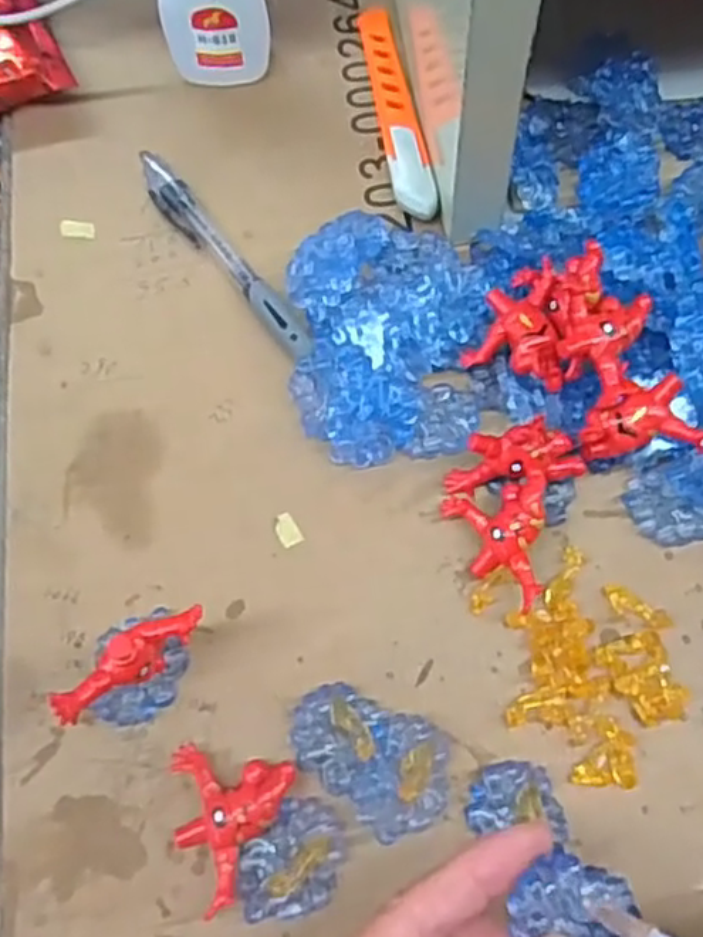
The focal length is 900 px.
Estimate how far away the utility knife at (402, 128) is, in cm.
40.1
